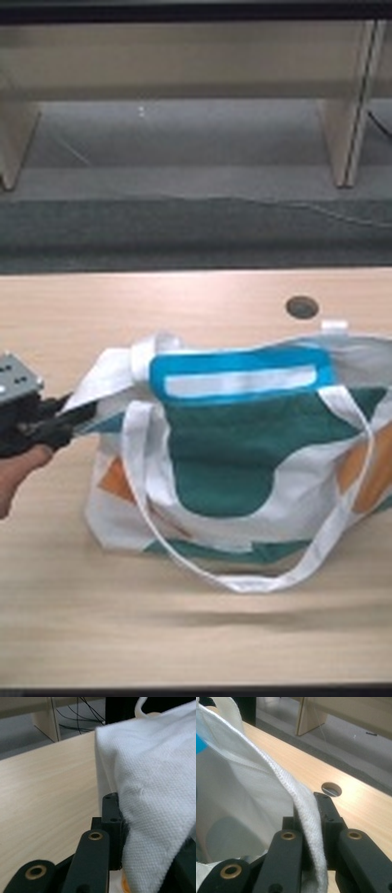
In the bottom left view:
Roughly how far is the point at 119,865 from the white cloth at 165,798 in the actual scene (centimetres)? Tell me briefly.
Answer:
About 3.7 centimetres apart.
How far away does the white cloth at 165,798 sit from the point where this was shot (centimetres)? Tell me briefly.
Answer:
7.5 centimetres.
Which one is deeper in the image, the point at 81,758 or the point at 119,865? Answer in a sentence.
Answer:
The point at 81,758 is deeper.
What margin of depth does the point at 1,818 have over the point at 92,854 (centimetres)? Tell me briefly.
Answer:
Estimated 22.7 centimetres.
